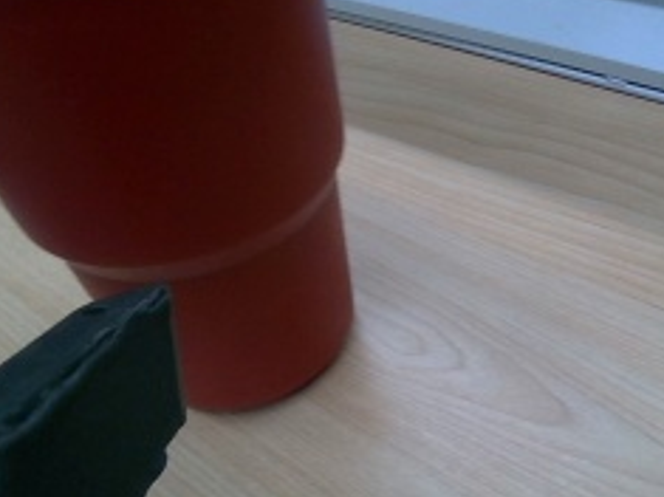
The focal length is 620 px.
Work out how far point (15, 57) is from the camera's viewpoint. Measure in inches. Tell me briefly. 4.4 inches from the camera.
Point (173, 170) or point (213, 320): which one is nearer the camera? Answer in a sentence. Point (173, 170) is closer.
Where along the depth axis is point (275, 416), counting from the camera, in inches? Answer in a sentence. I'd say 7.4 inches.
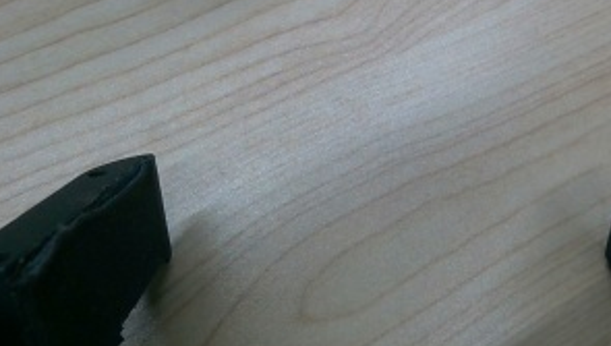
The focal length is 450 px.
Work out how far point (282, 195) is from the camera's viewpoint. Measure in inches. Tell me briefly. 4.1 inches from the camera.
Point (108, 239) or point (344, 291): which one is nearer the camera? Answer in a sentence. Point (108, 239) is closer.
Where along the depth axis is point (392, 154), counting from the camera, in inches? Answer in a sentence. I'd say 4.1 inches.
